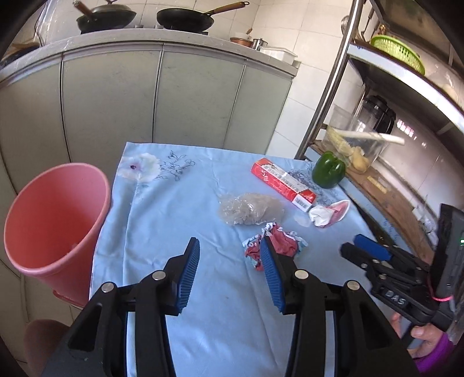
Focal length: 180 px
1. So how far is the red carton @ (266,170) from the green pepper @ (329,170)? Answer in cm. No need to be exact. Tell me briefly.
The distance is about 16 cm.
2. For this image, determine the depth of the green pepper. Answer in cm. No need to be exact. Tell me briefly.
Somewhere near 37 cm.
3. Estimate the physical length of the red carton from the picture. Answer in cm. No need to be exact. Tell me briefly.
My estimate is 14 cm.
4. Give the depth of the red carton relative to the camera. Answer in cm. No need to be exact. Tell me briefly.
34 cm, roughly.
